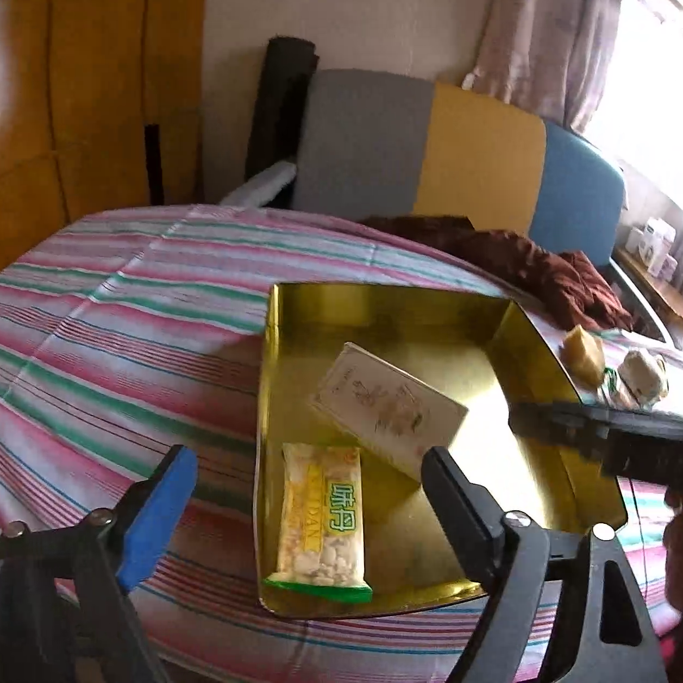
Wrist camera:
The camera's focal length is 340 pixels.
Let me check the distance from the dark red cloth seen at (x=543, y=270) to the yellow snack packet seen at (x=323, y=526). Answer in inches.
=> About 18.9 in.
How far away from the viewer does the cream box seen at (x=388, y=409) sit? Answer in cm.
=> About 20.6 cm.
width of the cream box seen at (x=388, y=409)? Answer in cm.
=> About 5.6 cm.
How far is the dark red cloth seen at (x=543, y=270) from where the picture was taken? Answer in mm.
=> About 408 mm.
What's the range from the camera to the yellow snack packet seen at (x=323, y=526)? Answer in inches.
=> About 7.1 in.
